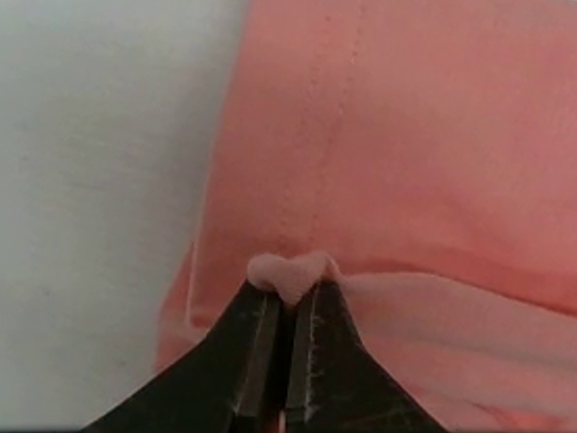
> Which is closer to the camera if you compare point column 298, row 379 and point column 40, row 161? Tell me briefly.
Closer: point column 298, row 379
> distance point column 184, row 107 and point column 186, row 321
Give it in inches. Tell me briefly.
Looks like 2.2in.
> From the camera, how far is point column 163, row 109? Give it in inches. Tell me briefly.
About 7.9in from the camera.
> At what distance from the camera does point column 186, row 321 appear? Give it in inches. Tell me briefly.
Approximately 8.5in.
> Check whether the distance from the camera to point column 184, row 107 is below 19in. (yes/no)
yes
